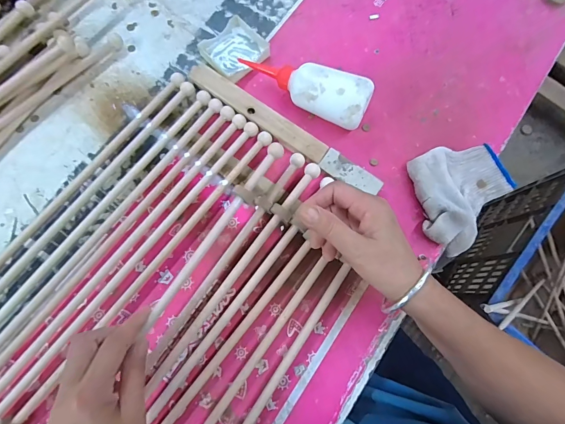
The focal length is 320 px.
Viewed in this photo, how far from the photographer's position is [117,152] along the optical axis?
42.7 cm

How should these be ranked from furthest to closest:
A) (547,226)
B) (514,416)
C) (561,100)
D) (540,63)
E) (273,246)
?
(561,100) → (547,226) → (540,63) → (273,246) → (514,416)

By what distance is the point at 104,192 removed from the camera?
0.413m

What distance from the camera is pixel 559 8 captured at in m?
0.468

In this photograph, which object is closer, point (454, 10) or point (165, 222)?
point (165, 222)

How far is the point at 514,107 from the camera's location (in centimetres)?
43.2

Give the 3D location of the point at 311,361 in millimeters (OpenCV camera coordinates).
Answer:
(33, 170, 365)

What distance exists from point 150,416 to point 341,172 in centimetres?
35.2

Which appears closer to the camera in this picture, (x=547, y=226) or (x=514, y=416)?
(x=514, y=416)

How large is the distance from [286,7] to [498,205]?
0.848 meters

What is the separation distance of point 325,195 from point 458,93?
28.4 centimetres

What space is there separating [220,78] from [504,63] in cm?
40.2

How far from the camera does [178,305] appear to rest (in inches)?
15.04

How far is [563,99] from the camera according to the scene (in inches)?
42.62

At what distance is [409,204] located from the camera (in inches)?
16.03

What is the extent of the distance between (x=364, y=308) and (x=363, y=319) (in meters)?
0.013

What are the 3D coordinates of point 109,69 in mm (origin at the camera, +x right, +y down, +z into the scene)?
(-242, -198, 454)

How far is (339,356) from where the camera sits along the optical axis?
365 mm

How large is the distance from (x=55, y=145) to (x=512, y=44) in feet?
2.141

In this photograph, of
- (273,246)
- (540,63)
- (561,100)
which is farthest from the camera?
(561,100)

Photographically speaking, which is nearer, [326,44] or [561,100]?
[326,44]

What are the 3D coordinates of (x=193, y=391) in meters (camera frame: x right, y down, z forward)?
(-0.099, 0.200, 0.359)

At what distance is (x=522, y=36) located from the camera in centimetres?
46.1
